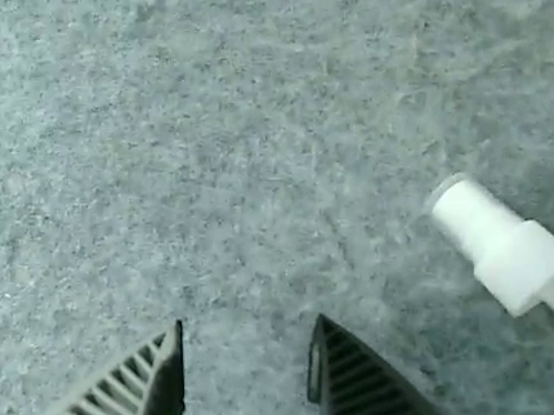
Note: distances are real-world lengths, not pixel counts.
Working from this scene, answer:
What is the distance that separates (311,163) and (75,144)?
0.257 ft

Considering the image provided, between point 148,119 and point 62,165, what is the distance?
32 mm

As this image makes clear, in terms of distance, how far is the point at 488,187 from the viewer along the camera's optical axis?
169 mm

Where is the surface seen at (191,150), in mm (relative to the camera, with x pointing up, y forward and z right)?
(18, 184, -27)

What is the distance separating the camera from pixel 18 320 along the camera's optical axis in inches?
6.85

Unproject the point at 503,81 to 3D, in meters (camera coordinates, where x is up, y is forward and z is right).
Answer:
(0.037, 0.178, 0.066)

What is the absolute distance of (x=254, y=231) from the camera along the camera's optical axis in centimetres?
17.2

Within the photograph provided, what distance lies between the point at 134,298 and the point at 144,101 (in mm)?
66

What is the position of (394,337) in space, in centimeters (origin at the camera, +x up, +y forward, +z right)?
(-3.5, 15.9, 3.2)

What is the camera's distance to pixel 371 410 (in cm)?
9.8

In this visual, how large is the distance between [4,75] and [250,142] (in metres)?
0.094

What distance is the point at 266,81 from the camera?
18.8 cm

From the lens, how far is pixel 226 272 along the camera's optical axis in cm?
16.9

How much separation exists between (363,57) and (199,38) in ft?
0.180

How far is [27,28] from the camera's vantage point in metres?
0.208

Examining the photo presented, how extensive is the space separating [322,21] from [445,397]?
0.120 m

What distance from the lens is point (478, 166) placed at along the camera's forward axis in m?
0.171

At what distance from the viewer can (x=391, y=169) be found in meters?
0.174
